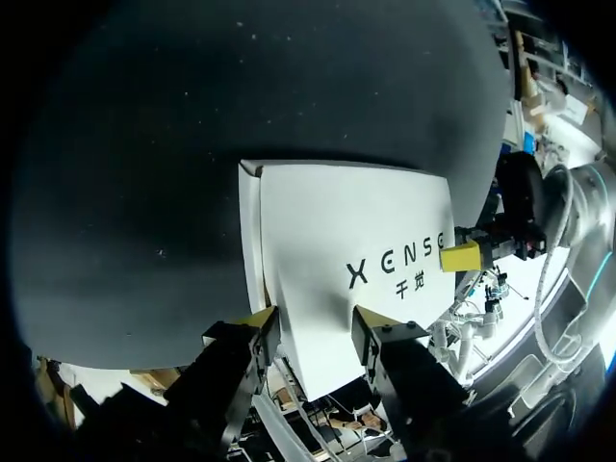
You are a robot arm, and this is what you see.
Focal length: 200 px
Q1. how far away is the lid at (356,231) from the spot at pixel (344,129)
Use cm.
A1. 8.0 cm

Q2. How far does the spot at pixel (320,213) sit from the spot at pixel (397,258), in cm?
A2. 7.2 cm

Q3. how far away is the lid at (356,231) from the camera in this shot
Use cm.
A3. 11.8 cm

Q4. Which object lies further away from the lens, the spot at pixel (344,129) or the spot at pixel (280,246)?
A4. the spot at pixel (344,129)

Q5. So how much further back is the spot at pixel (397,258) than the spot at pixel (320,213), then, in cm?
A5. 3.5 cm

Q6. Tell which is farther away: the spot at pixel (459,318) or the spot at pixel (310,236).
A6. the spot at pixel (459,318)

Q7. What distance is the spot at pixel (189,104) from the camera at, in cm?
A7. 7.8 cm

